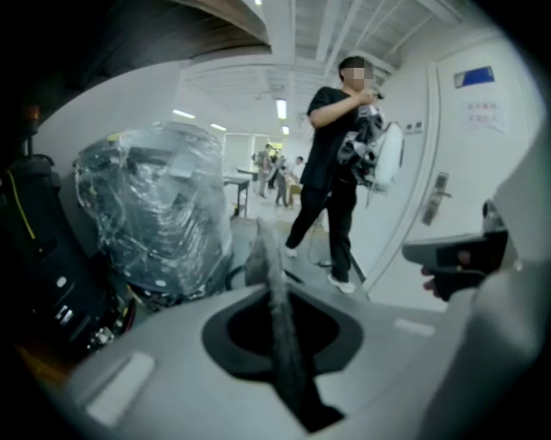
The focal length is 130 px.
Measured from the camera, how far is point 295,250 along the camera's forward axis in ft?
4.721

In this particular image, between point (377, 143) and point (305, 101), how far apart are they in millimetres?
3044

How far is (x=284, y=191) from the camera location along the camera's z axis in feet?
11.102

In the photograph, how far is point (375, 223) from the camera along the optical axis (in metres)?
1.073

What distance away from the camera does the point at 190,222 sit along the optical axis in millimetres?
466

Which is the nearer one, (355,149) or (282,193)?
(355,149)

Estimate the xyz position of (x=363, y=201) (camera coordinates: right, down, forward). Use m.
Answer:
(1.023, -0.225, 1.346)

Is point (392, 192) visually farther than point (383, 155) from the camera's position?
Yes

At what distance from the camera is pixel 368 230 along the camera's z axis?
1175 mm

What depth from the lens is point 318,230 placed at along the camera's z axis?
221.2cm

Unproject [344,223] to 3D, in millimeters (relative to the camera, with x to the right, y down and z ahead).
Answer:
(529, 26, 935)

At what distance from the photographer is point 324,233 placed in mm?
2083

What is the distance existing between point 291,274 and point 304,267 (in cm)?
19.5

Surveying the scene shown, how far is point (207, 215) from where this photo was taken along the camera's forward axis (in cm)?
58.5

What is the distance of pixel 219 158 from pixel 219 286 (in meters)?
0.839

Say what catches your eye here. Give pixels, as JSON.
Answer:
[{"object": "bag", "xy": [266, 266]}]

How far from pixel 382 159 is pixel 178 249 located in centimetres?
100.2

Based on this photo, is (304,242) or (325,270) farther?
(304,242)
